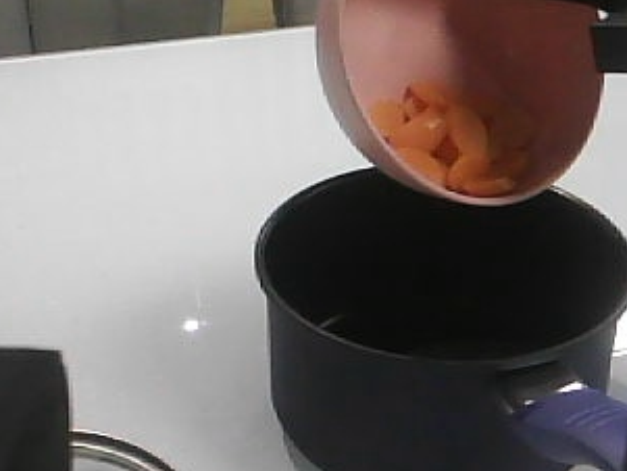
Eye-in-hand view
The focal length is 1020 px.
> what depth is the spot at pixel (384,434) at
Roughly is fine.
The camera is 0.42 m from the spot at pixel (384,434).
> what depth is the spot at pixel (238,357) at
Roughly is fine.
The camera is 0.54 m from the spot at pixel (238,357).
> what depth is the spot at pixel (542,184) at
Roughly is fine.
The camera is 0.41 m from the spot at pixel (542,184).
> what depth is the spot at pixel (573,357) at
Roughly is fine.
The camera is 0.41 m from the spot at pixel (573,357).
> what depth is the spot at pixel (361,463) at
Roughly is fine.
The camera is 0.44 m from the spot at pixel (361,463).
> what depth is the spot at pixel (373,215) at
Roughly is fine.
The camera is 0.53 m from the spot at pixel (373,215).
